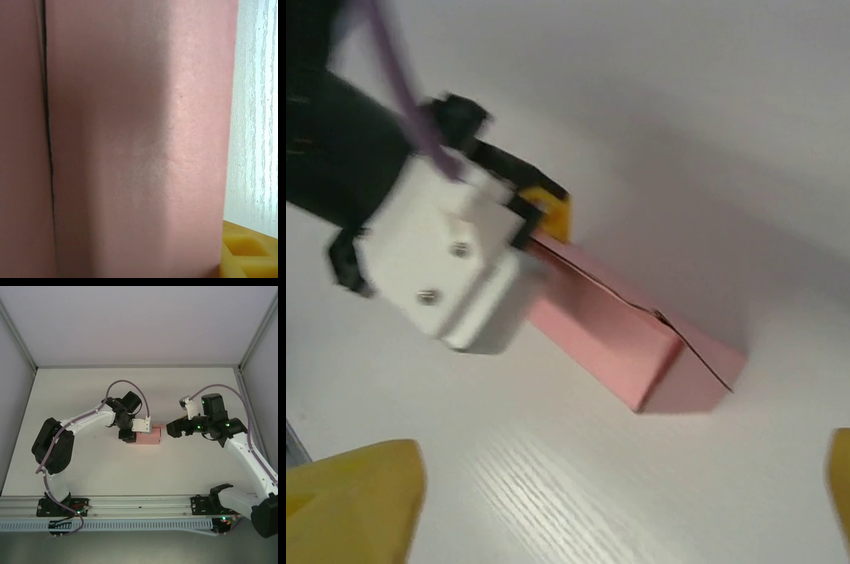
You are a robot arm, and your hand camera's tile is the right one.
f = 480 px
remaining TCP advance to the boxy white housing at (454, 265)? The boxy white housing at (454, 265): 7.6cm.
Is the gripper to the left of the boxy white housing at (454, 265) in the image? no
